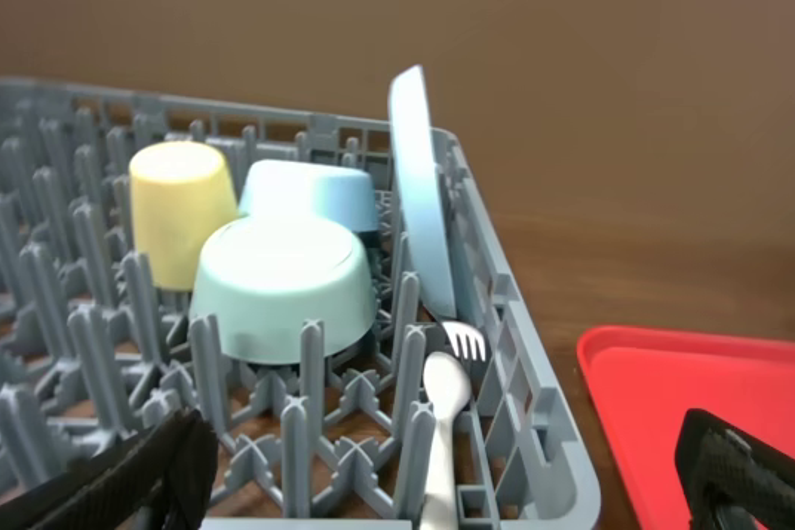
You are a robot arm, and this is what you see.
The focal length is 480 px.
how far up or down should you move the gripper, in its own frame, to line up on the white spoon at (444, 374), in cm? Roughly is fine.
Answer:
It's 12 centimetres down in the gripper's frame.
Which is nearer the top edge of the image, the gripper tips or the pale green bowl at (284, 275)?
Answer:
The pale green bowl at (284, 275) is closer to the top edge than the gripper tips.
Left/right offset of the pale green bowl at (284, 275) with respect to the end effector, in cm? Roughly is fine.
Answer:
9 centimetres left, more or less.
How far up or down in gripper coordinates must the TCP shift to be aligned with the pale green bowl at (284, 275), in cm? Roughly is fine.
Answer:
Shift 5 centimetres down.
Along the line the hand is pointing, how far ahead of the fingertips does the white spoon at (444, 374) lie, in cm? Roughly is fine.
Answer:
Around 17 centimetres forward.
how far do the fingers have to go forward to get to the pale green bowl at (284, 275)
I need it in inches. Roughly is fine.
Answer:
Looks like 7 inches.
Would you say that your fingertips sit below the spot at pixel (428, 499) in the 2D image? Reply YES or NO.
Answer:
NO.
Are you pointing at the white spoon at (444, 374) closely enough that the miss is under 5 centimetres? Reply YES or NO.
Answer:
NO
